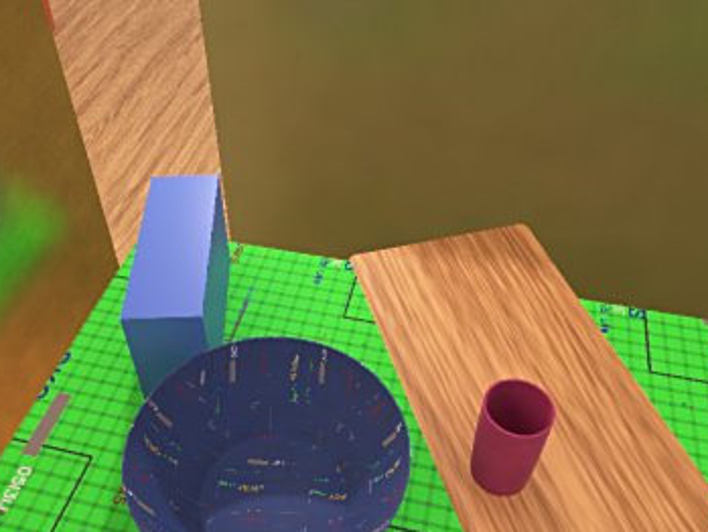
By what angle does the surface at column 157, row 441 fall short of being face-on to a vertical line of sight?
62°
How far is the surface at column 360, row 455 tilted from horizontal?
54°
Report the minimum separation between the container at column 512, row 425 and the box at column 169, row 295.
244mm
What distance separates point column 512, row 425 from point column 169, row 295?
326mm
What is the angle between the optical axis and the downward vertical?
46°
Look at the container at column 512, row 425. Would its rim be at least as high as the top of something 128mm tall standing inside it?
no
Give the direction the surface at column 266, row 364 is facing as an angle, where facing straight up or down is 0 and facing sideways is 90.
64°
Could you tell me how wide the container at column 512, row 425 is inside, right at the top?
53mm
